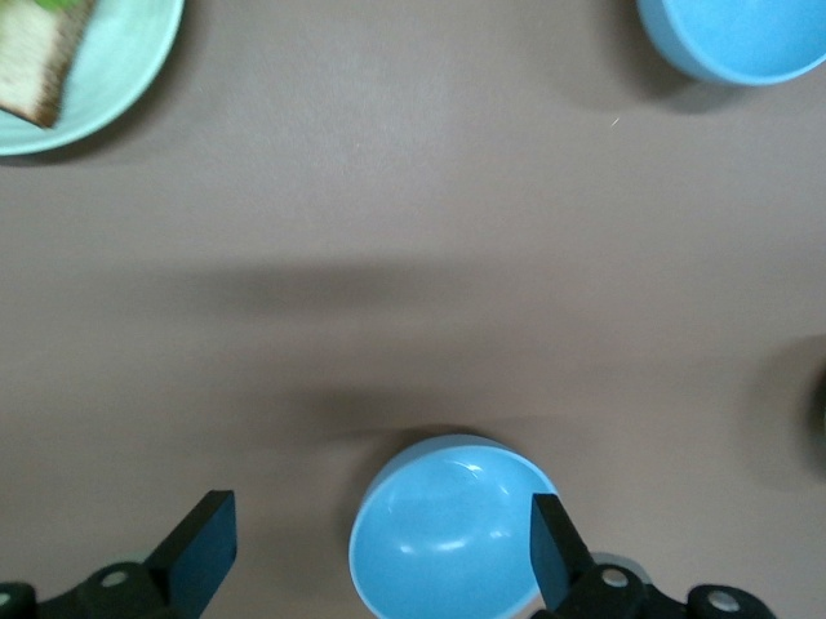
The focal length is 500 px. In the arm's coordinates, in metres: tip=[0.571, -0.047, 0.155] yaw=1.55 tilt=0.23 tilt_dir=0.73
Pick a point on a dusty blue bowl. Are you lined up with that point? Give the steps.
Dusty blue bowl: at (452, 526)
Where the gripper would land: (360, 349)
Error right in the picture ~ 0.058 m
Error up in the picture ~ -0.132 m
Picture right, in the arm's axes = (cos(yaw), sin(yaw)) = (cos(1.55), sin(1.55)) = (0.021, 1.000)
Picture up, in the arm's axes = (-sin(yaw), cos(yaw)) = (-1.000, 0.021)
Move = error right * picture right + error up * picture up = 0.058 * (0.021, 1.000) + (-0.132) * (-1.000, 0.021) = (0.133, 0.055) m
Target = tip + move = (0.571, -0.047) + (0.133, 0.055) = (0.704, 0.008) m
Length of the move = sqrt(0.133**2 + 0.055**2) = 0.144 m
Lined up (within 0.02 m)? 0.144 >= 0.02, so no
